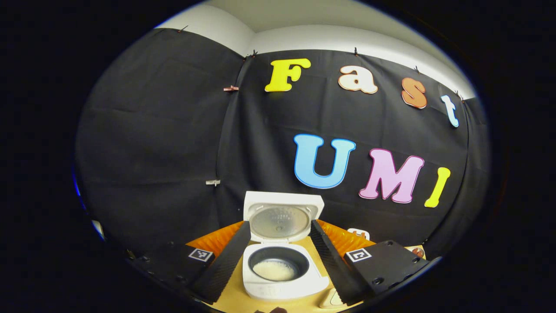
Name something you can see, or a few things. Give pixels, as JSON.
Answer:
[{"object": "white rice cooker", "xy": [284, 289]}]

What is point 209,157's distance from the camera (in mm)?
835

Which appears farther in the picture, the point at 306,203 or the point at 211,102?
the point at 211,102

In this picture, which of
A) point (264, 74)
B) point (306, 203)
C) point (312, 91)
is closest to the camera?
point (306, 203)

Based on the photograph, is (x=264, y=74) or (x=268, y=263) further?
(x=264, y=74)

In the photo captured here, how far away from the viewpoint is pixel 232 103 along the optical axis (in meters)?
0.902

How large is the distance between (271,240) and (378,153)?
65.2 cm

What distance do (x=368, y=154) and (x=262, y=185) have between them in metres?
0.628

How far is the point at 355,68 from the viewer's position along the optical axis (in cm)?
56.9

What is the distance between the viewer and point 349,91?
61.5 centimetres

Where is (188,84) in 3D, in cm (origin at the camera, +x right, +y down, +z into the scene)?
(-54.6, -51.2, 58.3)

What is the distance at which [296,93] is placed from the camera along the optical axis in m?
0.745

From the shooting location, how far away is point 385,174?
0.549 m

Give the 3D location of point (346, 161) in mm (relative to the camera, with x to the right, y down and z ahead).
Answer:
(339, 11, 642)

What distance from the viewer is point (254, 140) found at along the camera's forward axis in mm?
826

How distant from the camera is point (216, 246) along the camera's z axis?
0.087 m

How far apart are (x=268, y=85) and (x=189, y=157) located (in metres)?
0.729

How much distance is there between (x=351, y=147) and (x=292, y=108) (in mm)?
411
